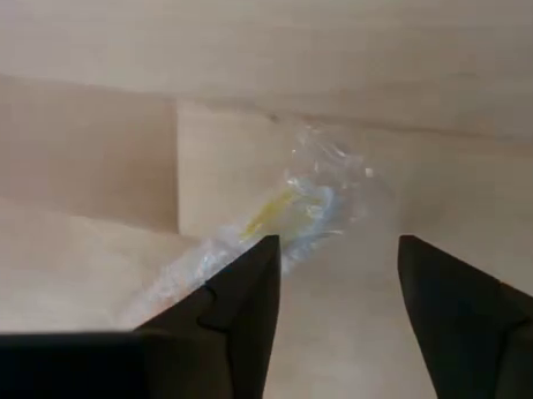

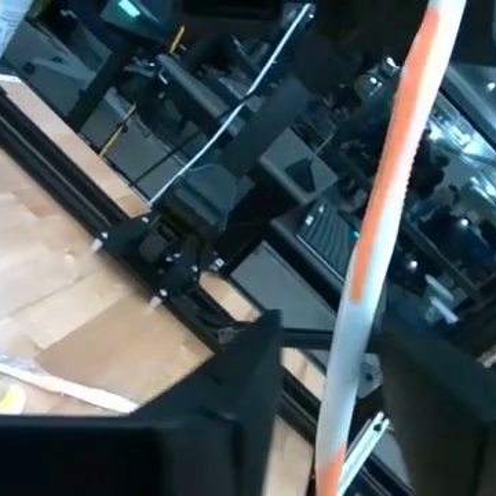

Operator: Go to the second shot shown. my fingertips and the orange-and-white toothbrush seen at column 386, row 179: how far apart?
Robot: 3.9 cm
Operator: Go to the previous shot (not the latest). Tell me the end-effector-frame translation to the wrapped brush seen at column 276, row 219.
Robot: 2.1 cm left, then 0.4 cm up, then 1.3 cm forward
